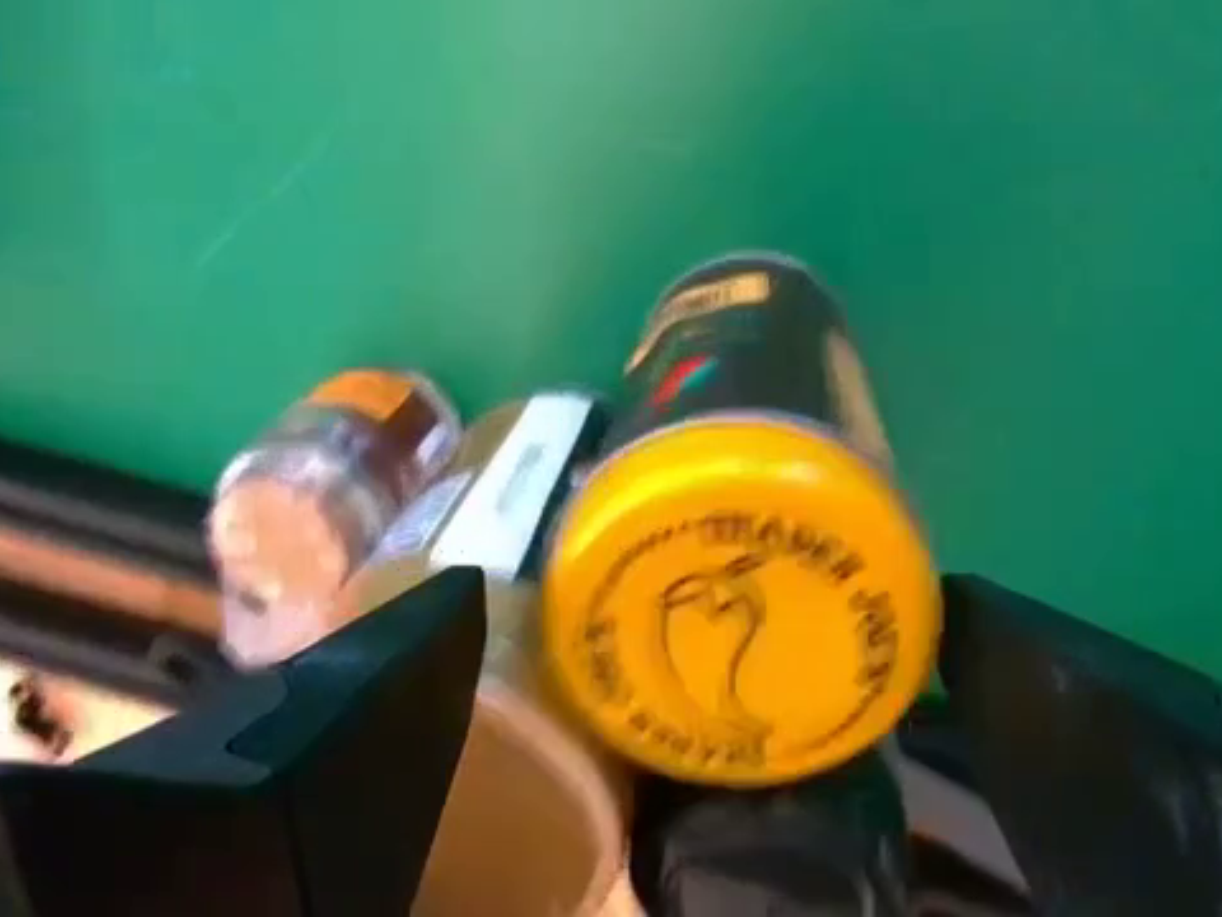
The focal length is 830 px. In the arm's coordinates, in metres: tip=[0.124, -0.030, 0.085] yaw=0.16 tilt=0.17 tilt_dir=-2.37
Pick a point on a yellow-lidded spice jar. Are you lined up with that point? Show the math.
Yellow-lidded spice jar: pixel (744, 574)
Spot straight below the gripper: (686, 611)
Gap right in the image ≈ 0.007 m
Gap up in the image ≈ 0.012 m
Image right, in the arm's axes = (cos(yaw), sin(yaw)) = (cos(0.16), sin(0.16)) = (0.987, 0.159)
Image up, in the arm's axes = (-sin(yaw), cos(yaw)) = (-0.159, 0.987)
Move = gap right × image right + gap up × image up = 0.007 × (0.987, 0.159) + 0.012 × (-0.159, 0.987) = (0.005, 0.013) m
New position = tip + move = (0.124, -0.030) + (0.005, 0.013) = (0.129, -0.017) m
Length of the move = √(0.005² + 0.013²) = 0.014 m
Lined up (within 0.02 m)? 0.014 < 0.02, so yes
